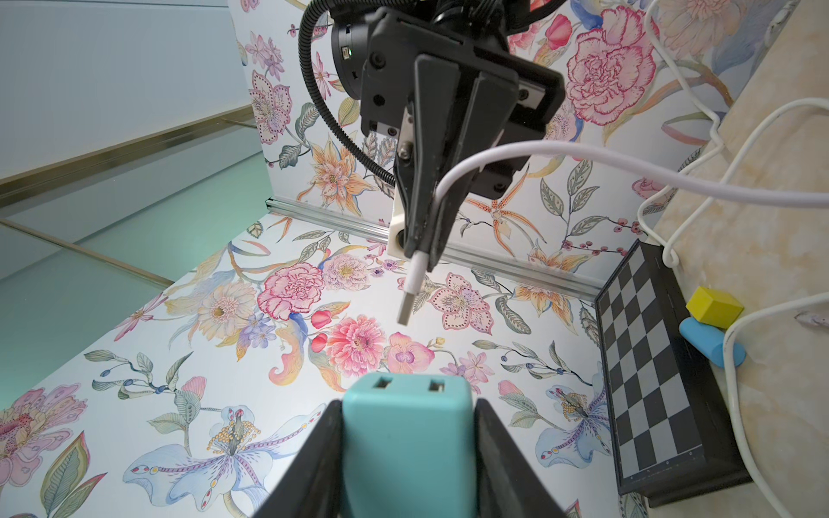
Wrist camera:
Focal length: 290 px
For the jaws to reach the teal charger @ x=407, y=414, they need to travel 0.001 metres to the left, 0.012 metres up and 0.008 metres back.
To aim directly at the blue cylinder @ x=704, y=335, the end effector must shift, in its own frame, down.
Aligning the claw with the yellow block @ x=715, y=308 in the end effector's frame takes 0.336 metres to the right and 0.108 metres down.
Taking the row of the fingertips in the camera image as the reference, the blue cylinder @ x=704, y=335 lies above it.
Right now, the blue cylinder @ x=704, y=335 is 0.399 metres from the gripper tips.
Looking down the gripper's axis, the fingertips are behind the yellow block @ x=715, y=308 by 0.197 metres.
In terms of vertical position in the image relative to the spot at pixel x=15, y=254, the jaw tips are further down.
